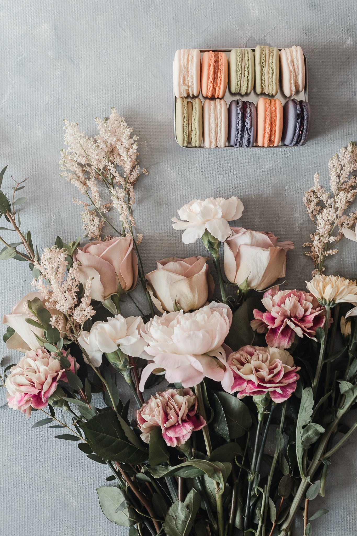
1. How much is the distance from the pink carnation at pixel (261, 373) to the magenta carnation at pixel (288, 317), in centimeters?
They're about 5.8 cm apart.
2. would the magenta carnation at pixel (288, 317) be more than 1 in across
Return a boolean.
true
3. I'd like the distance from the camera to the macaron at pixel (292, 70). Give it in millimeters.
Around 445 mm.
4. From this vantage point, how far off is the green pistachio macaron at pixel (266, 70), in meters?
The green pistachio macaron at pixel (266, 70) sits about 0.445 m away.
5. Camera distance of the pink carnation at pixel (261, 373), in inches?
Looks like 15.4 in.
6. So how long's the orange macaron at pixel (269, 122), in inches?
About 1.8 in, I think.
